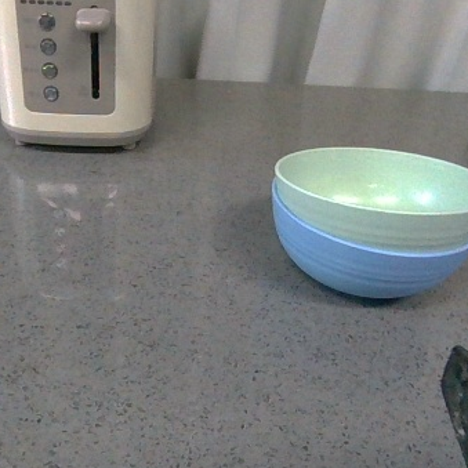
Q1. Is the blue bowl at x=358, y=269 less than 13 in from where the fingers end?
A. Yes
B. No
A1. A

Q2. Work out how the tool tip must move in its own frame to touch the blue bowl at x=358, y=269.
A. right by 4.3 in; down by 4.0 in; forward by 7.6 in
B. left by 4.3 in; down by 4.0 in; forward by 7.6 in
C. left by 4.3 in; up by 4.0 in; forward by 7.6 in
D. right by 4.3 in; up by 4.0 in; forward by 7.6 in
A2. A

